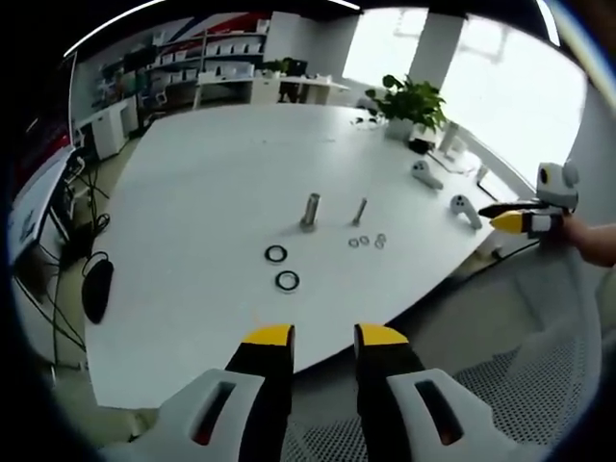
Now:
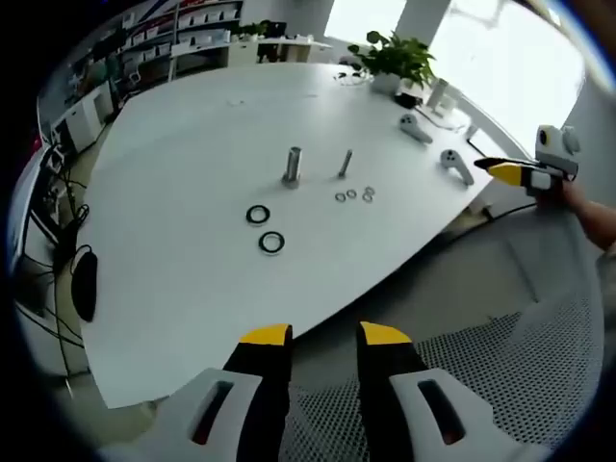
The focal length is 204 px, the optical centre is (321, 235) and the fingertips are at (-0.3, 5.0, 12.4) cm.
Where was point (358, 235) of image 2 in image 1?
[369, 279]
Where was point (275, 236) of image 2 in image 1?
[291, 275]
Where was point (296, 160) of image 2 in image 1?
[315, 205]
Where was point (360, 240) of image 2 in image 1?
[370, 284]
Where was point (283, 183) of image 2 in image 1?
[301, 226]
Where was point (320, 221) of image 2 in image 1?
[334, 265]
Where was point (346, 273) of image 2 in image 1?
[355, 314]
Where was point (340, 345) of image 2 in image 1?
[342, 380]
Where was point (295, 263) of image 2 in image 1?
[309, 301]
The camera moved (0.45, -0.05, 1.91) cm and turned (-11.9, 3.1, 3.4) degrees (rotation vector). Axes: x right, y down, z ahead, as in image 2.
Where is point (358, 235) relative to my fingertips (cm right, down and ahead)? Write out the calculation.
Same point in image 1: (369, 279)
Lens distortion: small
Without the rotation = (369, 279) rotated by (11.9, -3.1, -3.4) degrees = (358, 233)
Disparity in y = 233 - 235 = -2 px, too small to triangulate
Estimated depth ≈ 30.5 cm
Right of the camera = (x - centre x) * depth / focal length = (358 - 321) * 30.5 / 204 = 5.5 cm
Down from the camera = (y - centre y) * depth / focal length = (235 - 235) * 30.5 / 204 = 0.0 cm
From the fingertips = (right, down, depth) - fingertips = (5.5, 0.0, 30.5) - (-0.3, 5.0, 12.4) = (5.8, -5.0, 18.1) cm
If I closed now, would that point be between the fingertips? no
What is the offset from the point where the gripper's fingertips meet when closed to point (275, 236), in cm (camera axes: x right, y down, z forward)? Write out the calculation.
Same point in image 1: (291, 275)
Lens distortion: small
Without the rotation = (291, 275) rotated by (11.9, -3.1, -3.4) degrees = (281, 234)
Disparity in x = 281 - 275 = 6 px, too small to triangulate
Estimated depth ≈ 27.5 cm
Right of the camera ≈ -6.4 cm
Down from the camera ≈ 0.2 cm
From the fingertips = (right, down, depth) - fingertips = (-6.4, 0.2, 27.5) - (-0.3, 5.0, 12.4) = (-6.1, -4.8, 15.1) cm
If I closed now, would that point be between the fingertips? no
